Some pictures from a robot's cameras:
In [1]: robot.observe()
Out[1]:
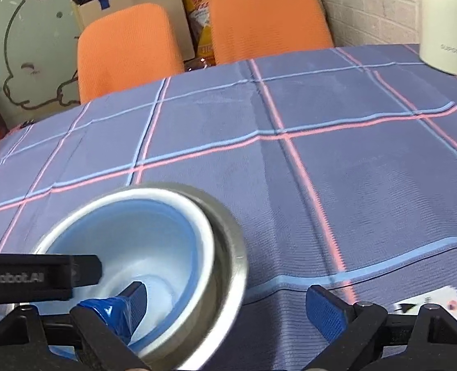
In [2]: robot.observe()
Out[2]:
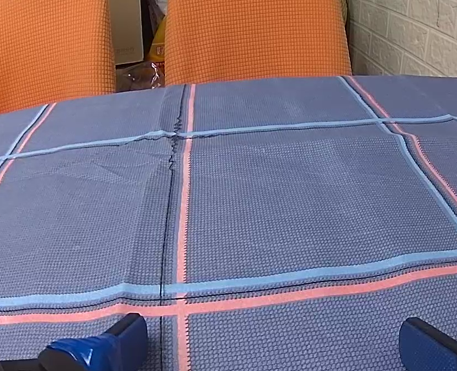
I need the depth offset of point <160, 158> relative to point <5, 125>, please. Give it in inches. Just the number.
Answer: -3.7
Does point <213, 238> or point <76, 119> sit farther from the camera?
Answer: point <76, 119>
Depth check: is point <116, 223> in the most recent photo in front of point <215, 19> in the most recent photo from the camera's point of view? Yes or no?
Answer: Yes
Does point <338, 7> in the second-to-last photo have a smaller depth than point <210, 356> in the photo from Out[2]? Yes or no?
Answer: No
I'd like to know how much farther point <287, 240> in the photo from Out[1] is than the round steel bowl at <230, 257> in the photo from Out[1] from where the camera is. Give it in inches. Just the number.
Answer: 2.1
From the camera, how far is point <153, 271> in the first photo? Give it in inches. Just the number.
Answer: 7.3
